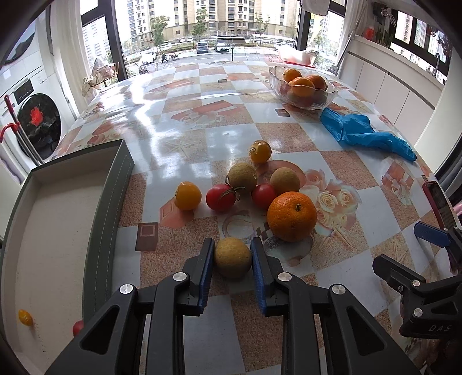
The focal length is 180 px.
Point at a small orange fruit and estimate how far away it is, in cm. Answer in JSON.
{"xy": [259, 150], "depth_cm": 16.5}
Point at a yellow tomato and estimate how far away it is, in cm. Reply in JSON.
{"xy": [187, 196], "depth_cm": 13.5}
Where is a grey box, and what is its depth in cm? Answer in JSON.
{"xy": [106, 207], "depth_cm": 11.7}
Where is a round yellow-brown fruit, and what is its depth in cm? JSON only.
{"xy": [232, 257], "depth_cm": 10.2}
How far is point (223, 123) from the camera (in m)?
0.221
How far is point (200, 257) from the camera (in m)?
0.096
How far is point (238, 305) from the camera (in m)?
0.106
